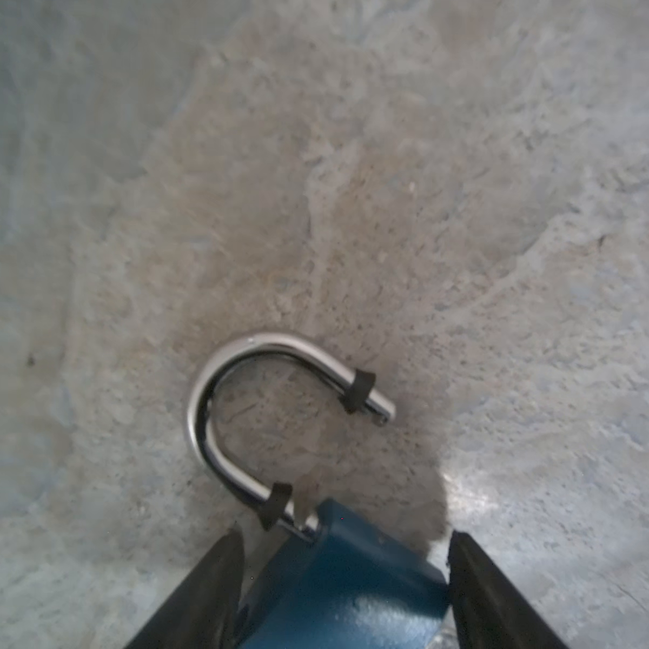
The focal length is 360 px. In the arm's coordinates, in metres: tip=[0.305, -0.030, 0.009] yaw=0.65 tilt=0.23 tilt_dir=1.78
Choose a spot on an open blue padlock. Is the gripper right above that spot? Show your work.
Open blue padlock: pixel (350, 595)
Going straight down, the gripper lands at: (341, 554)
Gap right in the picture ≈ 0.001 m
Gap up in the picture ≈ 0.002 m
Picture right, in the arm's axes = (cos(yaw), sin(yaw)) = (cos(0.65), sin(0.65)) = (0.796, 0.605)
Picture up, in the arm's axes = (-sin(yaw), cos(yaw)) = (-0.605, 0.796)
Move = gap right · picture right + gap up · picture up = 0.001 · (0.796, 0.605) + 0.002 · (-0.605, 0.796) = (0.000, 0.002) m
Goal = tip + move = (0.305, -0.030) + (0.000, 0.002) = (0.305, -0.028) m
Distance to move = √(0.000² + 0.002²) = 0.002 m
Lined up (within 0.02 m)? 0.002 < 0.02, so yes
